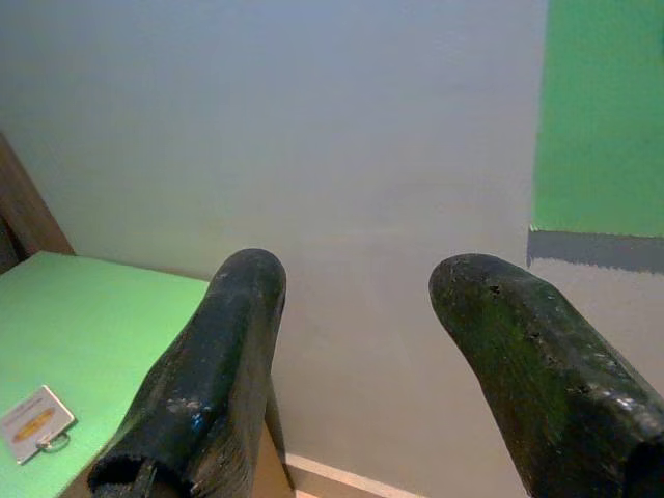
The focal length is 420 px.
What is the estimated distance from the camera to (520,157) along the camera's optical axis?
0.305 m

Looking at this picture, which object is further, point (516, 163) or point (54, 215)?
point (54, 215)

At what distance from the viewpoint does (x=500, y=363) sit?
0.244 ft

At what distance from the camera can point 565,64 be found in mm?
262

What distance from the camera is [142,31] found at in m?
0.401

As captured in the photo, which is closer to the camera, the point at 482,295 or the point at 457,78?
the point at 482,295

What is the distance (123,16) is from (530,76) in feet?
1.213

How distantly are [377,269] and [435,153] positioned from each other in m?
0.140

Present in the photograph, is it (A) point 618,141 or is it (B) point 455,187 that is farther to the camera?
(B) point 455,187

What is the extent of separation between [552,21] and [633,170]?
11.0 centimetres

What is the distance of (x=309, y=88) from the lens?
355mm

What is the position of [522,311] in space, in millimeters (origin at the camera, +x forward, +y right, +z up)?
(71, 32, -12)

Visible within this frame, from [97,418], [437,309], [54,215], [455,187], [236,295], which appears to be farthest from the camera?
[54,215]

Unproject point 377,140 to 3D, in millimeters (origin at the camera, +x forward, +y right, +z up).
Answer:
(352, 38, 87)

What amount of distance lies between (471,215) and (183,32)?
0.304 metres

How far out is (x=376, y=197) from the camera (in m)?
0.383

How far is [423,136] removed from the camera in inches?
13.12

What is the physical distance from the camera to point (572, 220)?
1.017ft

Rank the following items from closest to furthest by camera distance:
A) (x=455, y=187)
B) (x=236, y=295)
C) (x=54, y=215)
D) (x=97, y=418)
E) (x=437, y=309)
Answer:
(x=236, y=295), (x=437, y=309), (x=455, y=187), (x=97, y=418), (x=54, y=215)

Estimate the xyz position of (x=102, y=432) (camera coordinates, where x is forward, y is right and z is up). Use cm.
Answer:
(40.0, -22.0, -18.0)

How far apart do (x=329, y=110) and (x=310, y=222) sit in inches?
4.74

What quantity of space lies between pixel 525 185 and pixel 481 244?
2.55 inches

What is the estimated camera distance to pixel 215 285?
0.082 meters
